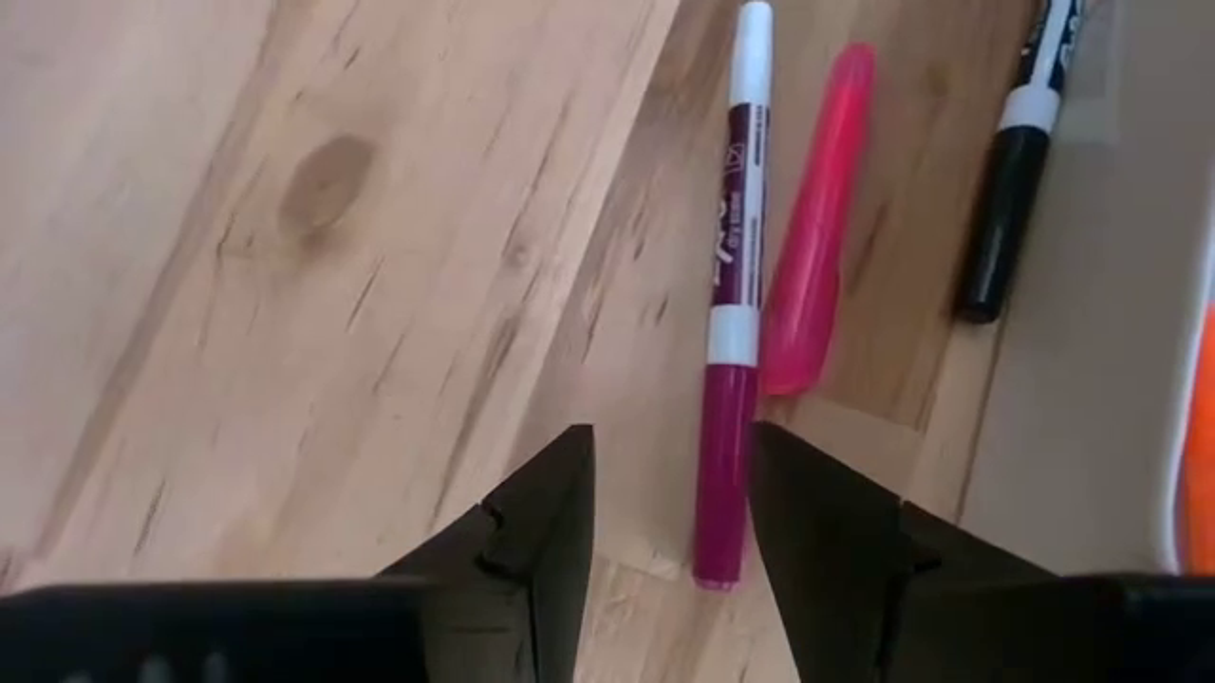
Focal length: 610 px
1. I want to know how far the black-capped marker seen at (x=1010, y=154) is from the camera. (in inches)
Close to 5.6 in.
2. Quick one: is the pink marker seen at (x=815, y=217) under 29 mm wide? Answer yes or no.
yes
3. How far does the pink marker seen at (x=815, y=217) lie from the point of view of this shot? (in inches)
Roughly 5.4 in.
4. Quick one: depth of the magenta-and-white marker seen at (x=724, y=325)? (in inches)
That's 5.2 in.
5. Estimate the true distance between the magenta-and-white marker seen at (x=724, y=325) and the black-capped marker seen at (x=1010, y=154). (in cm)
Around 8.0 cm.
